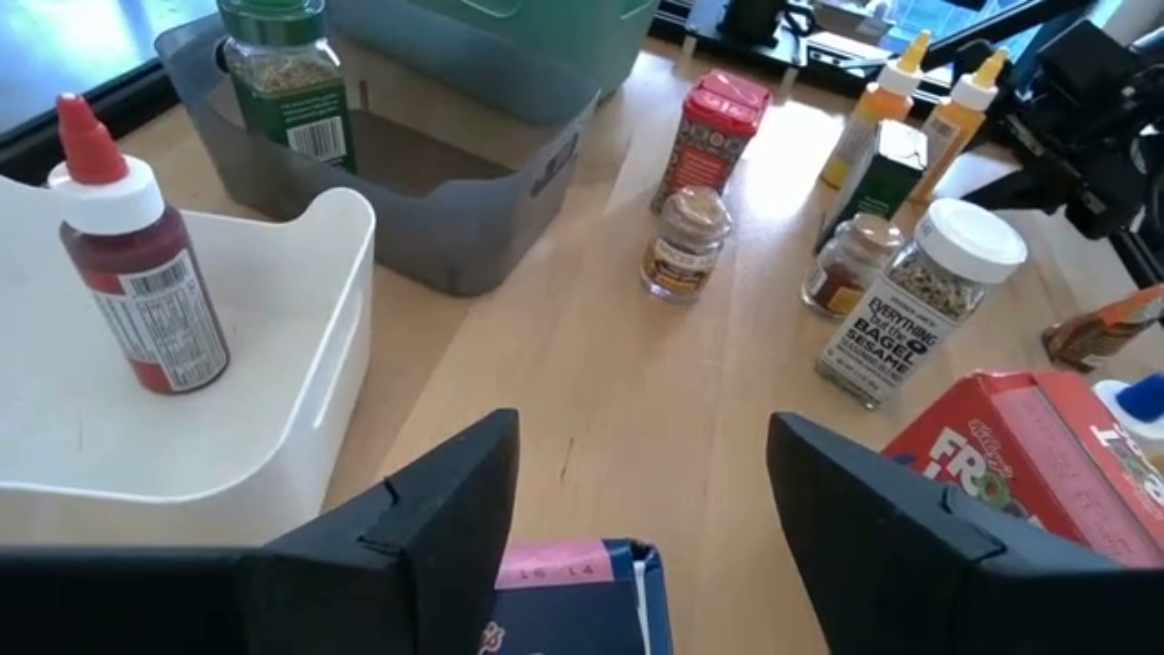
If a vertical line is drawn on the image halfway between the green-lidded jar at column 280, row 57 and the yellow bottle at column 952, row 126, is the green-lidded jar at column 280, row 57 to its right or left? Answer in JSON. Answer: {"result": "left"}
Suppose I mirror this picture across its vertical axis. Would the yellow bottle at column 952, row 126 then appear on the left or right? Answer in JSON. Answer: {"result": "left"}
If the hand sits mid-frame, which side of it, left or right, has more room to spare because of the white-capped jar at column 964, row 253? Answer in JSON. Answer: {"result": "left"}
Suppose the green-lidded jar at column 280, row 57 got nudged directly toward the white-capped jar at column 964, row 253. Would it move to the right or left in the image? Answer in JSON. Answer: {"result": "right"}
Relative to the white-capped jar at column 964, row 253, does the yellow bottle at column 952, row 126 belong to the background or the foreground of the shot? Answer in JSON. Answer: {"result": "the background"}
